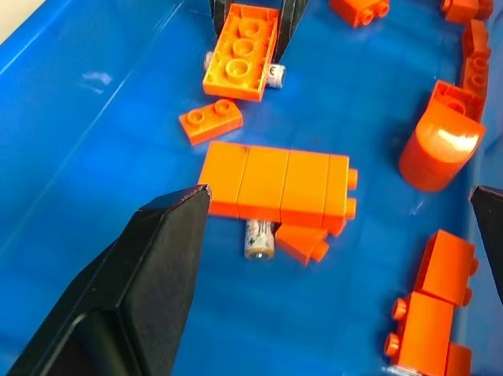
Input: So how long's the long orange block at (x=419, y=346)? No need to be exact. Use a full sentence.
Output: Based on the photo, the length of the long orange block at (x=419, y=346) is estimated at 3 centimetres.
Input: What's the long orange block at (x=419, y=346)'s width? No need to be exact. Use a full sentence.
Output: The span of the long orange block at (x=419, y=346) from edge to edge is 2 centimetres.
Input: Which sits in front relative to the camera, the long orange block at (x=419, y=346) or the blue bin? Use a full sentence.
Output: The long orange block at (x=419, y=346) and the blue bin differ in depth, and the closer of them is the long orange block.
